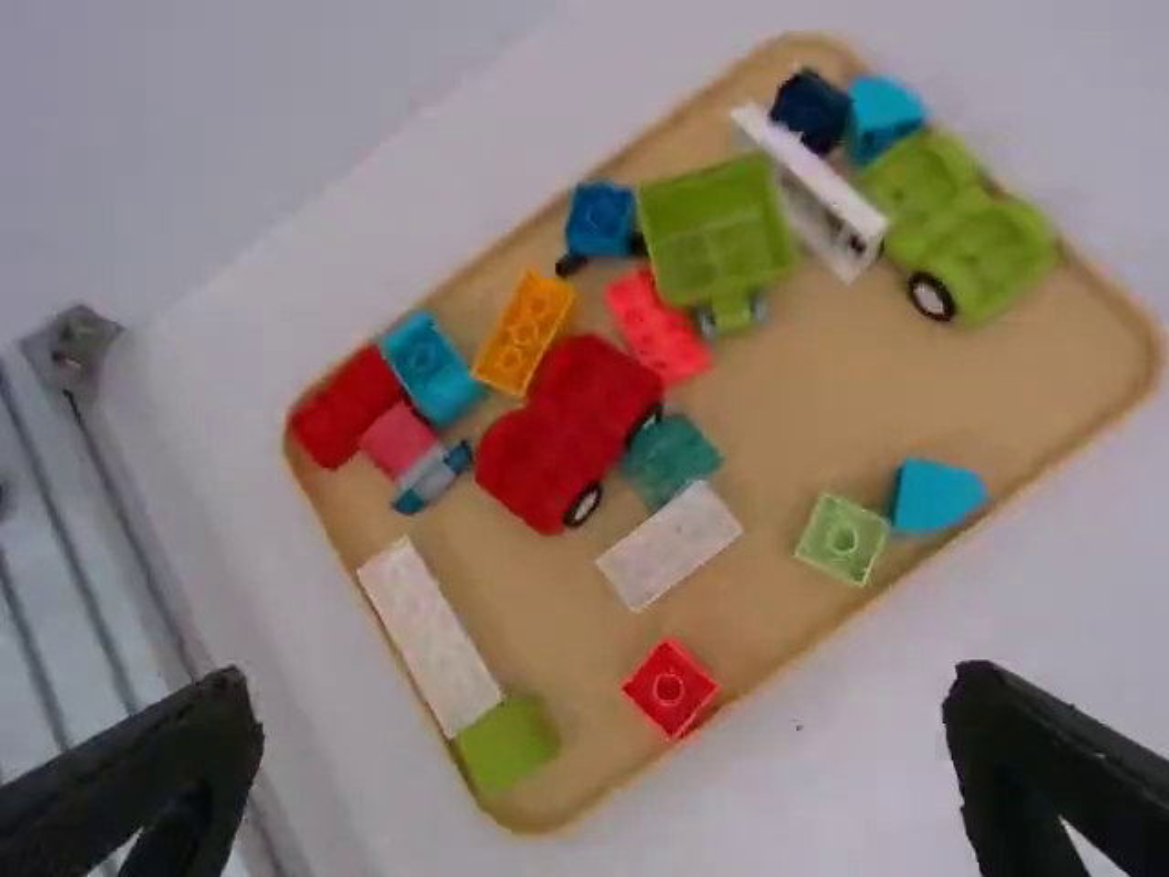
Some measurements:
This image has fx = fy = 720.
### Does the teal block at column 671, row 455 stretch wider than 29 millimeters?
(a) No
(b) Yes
b

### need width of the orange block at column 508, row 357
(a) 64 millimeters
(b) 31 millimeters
b

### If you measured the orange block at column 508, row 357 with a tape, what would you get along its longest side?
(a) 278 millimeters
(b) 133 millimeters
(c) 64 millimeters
c

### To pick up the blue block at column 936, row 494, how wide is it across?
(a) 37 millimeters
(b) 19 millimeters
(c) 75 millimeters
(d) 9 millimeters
a

